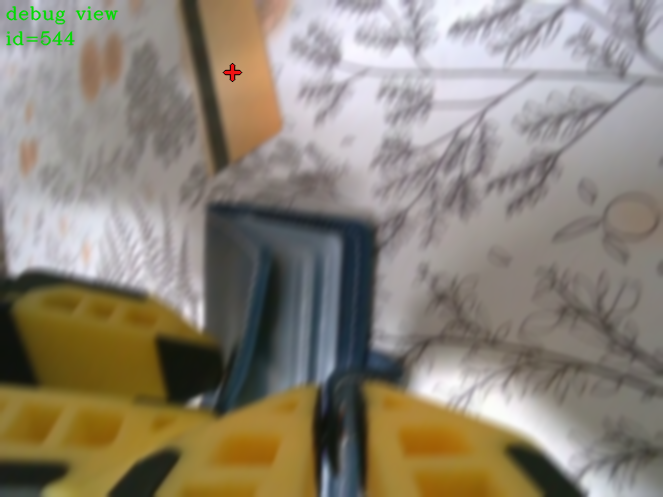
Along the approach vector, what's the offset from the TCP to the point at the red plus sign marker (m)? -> ~0.110 m
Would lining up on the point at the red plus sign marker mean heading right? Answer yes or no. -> no
